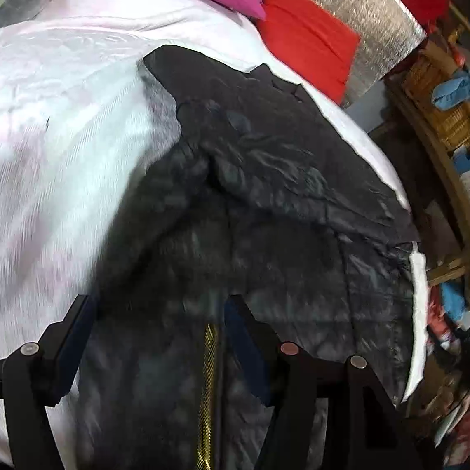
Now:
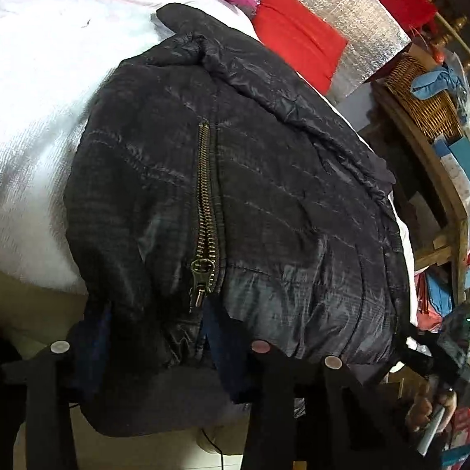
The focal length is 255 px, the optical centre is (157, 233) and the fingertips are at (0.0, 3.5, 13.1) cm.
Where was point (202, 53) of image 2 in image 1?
[211, 171]
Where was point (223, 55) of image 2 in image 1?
[242, 167]
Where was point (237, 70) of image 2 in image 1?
[259, 184]
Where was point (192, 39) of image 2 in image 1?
[198, 155]
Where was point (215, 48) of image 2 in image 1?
[233, 166]
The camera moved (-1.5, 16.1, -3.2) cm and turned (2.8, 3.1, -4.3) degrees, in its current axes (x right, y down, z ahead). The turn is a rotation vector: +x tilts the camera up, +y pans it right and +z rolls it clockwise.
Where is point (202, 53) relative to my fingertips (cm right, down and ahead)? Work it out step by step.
Same point in image 1: (211, 171)
Lens distortion: too large to triangulate
Depth by eye ≈ 22.3 cm
Right of the camera ≈ 4.9 cm
Down from the camera ≈ -19.7 cm
Offset = (right, down, depth) − fingertips = (4.9, -19.7, 22.3) − (0.0, 3.5, 13.1) = (4.9, -23.2, 9.2) cm
Would the fingertips close on that exact spot? no
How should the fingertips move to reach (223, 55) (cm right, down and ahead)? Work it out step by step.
Same point in image 1: (242, 167)
Lens distortion: too large to triangulate
Depth by eye ≈ 22.8 cm
Right of the camera ≈ 7.4 cm
Down from the camera ≈ -20.1 cm
Offset = (right, down, depth) − fingertips = (7.4, -20.1, 22.8) − (0.0, 3.5, 13.1) = (7.4, -23.6, 9.7) cm
Would the fingertips close on that exact spot? no
